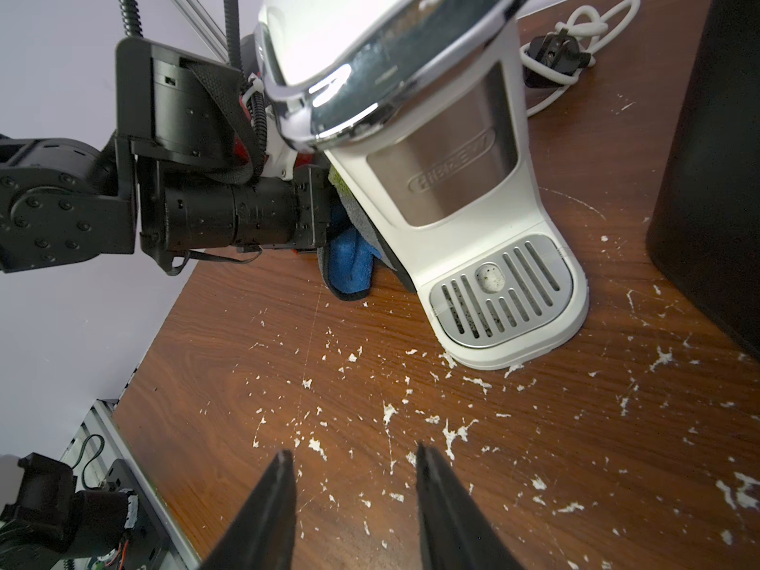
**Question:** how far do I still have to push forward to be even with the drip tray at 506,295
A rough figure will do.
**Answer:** Looks like 6 inches.

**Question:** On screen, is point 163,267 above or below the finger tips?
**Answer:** In the shot, point 163,267 is above the finger tips.

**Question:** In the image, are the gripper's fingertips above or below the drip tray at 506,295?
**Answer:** In the image, the gripper's fingertips are below the drip tray at 506,295.

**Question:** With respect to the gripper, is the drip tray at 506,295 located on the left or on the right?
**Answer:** Right.

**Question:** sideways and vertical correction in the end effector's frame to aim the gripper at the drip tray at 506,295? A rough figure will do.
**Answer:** You'd move 5 inches to the right and 1 inch down.

